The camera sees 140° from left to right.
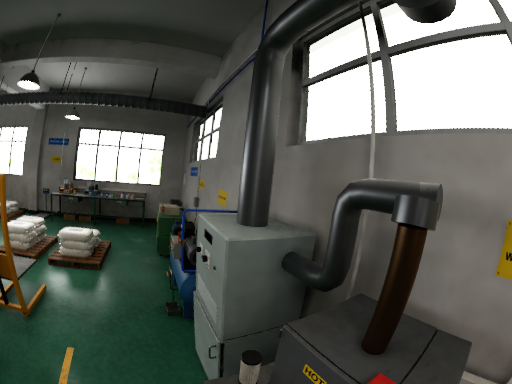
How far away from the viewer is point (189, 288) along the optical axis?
185.1cm

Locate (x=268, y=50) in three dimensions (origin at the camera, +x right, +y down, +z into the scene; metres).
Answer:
(0.081, -0.914, 1.136)

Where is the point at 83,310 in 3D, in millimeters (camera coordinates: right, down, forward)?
(-1960, 1347, 1523)

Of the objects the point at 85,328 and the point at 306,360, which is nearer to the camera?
the point at 306,360

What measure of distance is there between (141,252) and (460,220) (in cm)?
446.0

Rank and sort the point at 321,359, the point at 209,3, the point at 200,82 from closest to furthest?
the point at 321,359, the point at 209,3, the point at 200,82

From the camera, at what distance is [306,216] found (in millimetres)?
1306

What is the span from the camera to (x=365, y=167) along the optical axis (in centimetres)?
93.7

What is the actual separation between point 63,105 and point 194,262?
6.700 meters

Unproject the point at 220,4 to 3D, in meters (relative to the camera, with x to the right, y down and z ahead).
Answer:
(-0.488, -2.578, 2.027)

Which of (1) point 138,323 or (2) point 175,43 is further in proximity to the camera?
(2) point 175,43

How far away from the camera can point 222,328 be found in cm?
95.0

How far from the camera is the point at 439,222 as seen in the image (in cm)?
58.8

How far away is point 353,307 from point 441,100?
278.53 inches

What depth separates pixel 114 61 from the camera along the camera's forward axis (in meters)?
2.705

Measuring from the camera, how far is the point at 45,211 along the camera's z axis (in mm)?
4156

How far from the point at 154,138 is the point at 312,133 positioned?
8182 mm

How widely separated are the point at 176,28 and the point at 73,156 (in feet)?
16.221

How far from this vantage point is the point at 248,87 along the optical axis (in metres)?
2.249

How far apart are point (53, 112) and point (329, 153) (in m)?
7.646

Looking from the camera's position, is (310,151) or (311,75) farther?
(311,75)

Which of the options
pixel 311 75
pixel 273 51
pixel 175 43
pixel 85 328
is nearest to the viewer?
pixel 273 51

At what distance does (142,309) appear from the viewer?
1.943m
